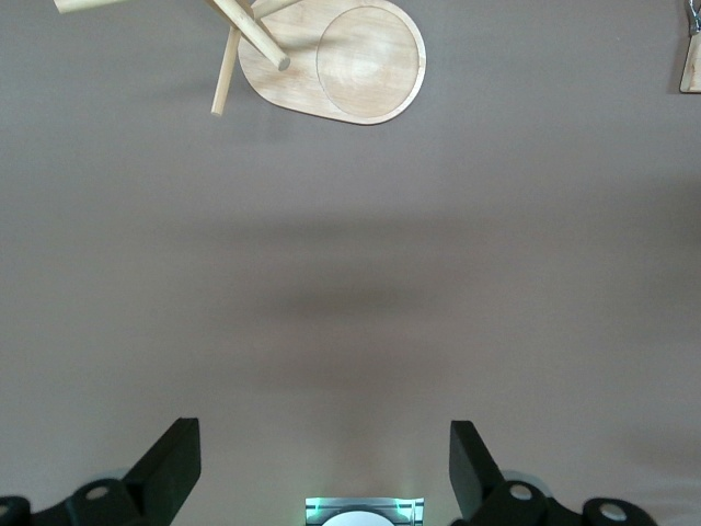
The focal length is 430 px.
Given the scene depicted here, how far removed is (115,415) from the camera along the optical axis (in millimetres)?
637

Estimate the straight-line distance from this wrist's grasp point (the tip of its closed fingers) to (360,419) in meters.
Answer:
0.507

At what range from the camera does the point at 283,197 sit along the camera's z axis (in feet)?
1.772

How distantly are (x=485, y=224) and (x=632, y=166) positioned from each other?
195 mm

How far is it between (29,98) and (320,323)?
449 millimetres

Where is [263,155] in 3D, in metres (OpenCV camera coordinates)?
(-0.112, -0.139, 0.524)

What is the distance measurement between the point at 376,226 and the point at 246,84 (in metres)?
0.231

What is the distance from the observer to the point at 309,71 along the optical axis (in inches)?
19.35

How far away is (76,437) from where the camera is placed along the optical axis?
0.648 m

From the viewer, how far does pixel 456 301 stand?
58.5 cm

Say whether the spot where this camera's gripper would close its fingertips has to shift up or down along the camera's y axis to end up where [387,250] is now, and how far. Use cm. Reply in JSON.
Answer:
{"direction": "up", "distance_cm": 8.5}

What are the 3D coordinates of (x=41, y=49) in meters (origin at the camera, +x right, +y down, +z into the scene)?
(-0.360, -0.251, 0.485)

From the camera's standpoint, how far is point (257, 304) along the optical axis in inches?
22.97

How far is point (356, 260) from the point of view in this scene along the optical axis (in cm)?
56.6

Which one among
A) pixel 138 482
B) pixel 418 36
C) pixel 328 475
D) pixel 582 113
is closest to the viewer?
pixel 138 482

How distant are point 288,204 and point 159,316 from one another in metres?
0.243

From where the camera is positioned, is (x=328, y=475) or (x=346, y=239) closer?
(x=346, y=239)

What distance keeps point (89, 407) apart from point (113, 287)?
8.02 inches

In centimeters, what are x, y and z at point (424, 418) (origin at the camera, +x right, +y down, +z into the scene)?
(10.7, 22.8, 64.3)

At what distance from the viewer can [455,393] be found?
63.0 centimetres

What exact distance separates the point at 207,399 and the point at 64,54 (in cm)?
48.0

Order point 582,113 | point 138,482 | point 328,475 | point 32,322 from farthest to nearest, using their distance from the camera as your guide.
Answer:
1. point 328,475
2. point 32,322
3. point 582,113
4. point 138,482

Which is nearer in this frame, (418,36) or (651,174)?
(418,36)

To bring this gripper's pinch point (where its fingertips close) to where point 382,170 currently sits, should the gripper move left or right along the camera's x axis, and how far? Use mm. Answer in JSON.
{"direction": "right", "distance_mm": 46}

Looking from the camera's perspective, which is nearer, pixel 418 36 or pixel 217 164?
pixel 418 36

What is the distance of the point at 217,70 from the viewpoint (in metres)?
0.494

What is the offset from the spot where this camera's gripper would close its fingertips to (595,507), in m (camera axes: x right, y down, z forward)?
(0.066, -0.007, -0.067)
